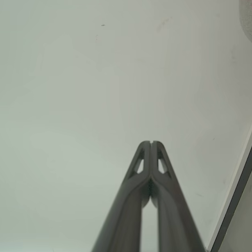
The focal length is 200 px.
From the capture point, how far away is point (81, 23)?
1.861 ft

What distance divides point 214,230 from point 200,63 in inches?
30.42

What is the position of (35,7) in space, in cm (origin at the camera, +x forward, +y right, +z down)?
(56.0, -23.9, -31.3)

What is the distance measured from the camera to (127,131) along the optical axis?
693 millimetres

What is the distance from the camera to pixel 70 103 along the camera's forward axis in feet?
2.19

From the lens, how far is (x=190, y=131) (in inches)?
26.59

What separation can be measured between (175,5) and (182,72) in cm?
17.7

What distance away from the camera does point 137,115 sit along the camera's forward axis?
666 millimetres

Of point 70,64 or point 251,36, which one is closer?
point 251,36

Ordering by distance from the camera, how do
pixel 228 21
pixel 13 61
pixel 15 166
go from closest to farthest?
pixel 228 21 < pixel 13 61 < pixel 15 166

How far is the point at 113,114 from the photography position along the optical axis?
672 mm

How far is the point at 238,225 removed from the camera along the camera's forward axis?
2.630 feet

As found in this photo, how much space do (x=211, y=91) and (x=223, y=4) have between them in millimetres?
240

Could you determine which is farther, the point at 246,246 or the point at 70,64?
the point at 246,246

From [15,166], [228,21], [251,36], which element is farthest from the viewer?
[15,166]

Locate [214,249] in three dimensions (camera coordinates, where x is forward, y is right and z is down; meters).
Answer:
(0.912, 0.437, 0.623)

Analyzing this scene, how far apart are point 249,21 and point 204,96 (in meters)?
0.34

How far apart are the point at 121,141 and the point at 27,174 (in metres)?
0.39

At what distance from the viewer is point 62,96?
65.9cm

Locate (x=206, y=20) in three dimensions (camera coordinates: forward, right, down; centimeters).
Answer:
(53.3, 22.0, -29.4)

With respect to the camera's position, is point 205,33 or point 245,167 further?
point 245,167

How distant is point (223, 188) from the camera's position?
77.1 centimetres

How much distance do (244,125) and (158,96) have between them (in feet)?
1.07
